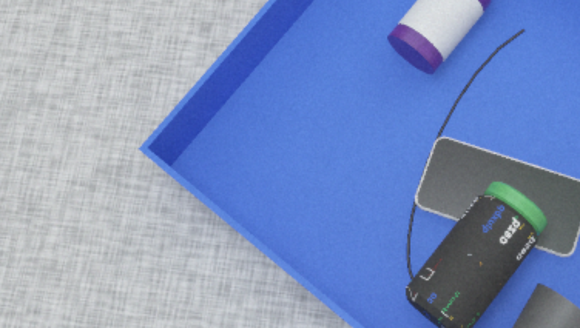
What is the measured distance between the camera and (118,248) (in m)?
0.977

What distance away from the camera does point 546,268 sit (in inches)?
35.31

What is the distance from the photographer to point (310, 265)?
0.936 m

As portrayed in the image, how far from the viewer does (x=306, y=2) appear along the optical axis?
0.993m

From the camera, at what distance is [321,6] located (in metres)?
1.003

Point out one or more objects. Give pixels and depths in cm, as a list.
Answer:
- phone [477,170]: 92.0 cm

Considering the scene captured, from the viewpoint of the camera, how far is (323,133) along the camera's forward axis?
96.8cm
